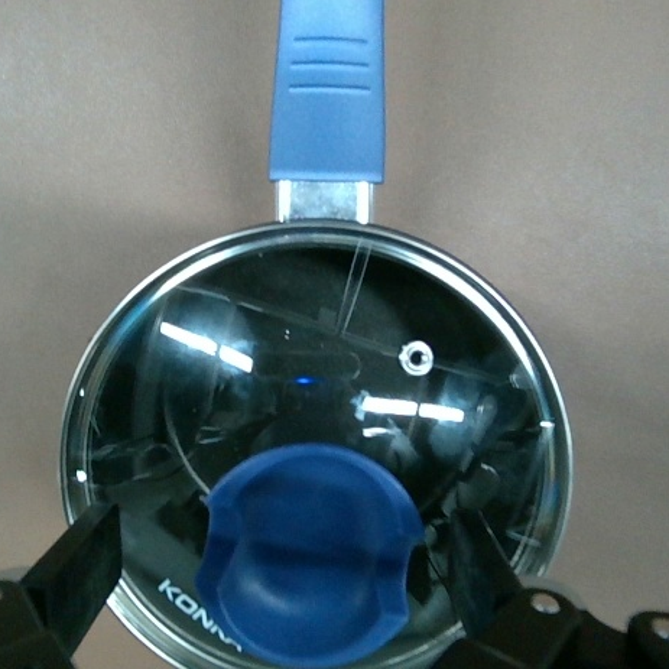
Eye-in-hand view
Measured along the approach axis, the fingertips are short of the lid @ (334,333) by 24 mm.
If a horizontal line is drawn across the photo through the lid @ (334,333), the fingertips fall below it.
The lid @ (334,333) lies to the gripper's right.
